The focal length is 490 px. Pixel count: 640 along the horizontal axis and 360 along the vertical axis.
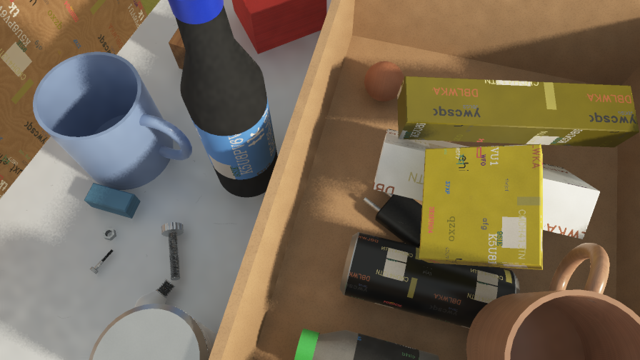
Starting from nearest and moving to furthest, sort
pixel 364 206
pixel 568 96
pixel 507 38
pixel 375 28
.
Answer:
pixel 568 96 < pixel 364 206 < pixel 507 38 < pixel 375 28

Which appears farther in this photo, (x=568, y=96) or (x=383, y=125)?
(x=383, y=125)

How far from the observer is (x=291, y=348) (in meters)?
0.40

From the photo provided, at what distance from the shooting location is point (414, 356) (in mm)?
361

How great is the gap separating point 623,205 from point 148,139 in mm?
430

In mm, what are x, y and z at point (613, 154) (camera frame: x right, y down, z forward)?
(287, -25, 477)

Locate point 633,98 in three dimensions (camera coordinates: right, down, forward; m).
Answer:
(0.303, -0.079, 0.471)

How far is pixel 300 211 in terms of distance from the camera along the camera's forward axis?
1.488 feet

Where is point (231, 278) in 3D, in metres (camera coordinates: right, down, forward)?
(-0.078, 0.087, 0.430)

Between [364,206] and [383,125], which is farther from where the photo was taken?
[383,125]

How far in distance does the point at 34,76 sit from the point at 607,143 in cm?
69.0

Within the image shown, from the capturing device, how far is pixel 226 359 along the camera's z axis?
0.30 metres

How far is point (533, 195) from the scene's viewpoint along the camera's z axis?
31.0 centimetres

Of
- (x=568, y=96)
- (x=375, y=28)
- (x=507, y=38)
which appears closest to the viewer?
(x=568, y=96)

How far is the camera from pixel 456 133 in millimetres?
395

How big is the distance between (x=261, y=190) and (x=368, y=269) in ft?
0.45

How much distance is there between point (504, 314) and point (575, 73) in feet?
1.05

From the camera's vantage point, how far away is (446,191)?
0.34 m

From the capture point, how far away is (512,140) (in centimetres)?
40.6

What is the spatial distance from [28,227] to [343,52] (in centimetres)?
34.5

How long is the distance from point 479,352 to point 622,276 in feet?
0.60

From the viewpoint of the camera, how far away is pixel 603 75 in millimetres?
498
